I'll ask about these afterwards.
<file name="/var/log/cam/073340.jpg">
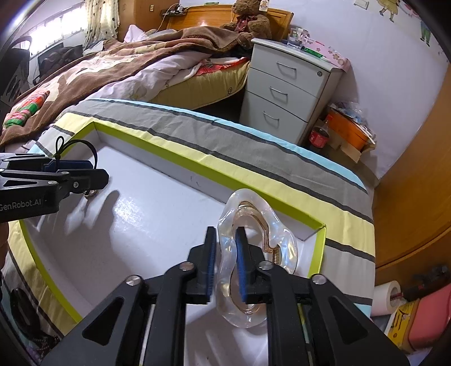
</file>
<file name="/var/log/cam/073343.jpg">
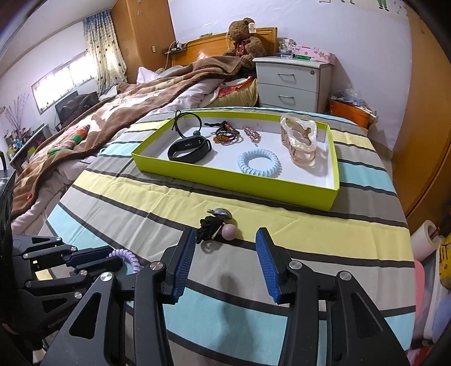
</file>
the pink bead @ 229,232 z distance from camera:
153 mm.
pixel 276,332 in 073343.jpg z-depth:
94 mm.
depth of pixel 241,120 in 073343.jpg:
290 mm.
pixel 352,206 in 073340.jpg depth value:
173 mm.
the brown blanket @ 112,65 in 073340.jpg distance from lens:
592 mm.
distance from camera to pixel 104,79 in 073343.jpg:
1724 mm.
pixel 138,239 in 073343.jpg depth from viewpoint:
170 mm.
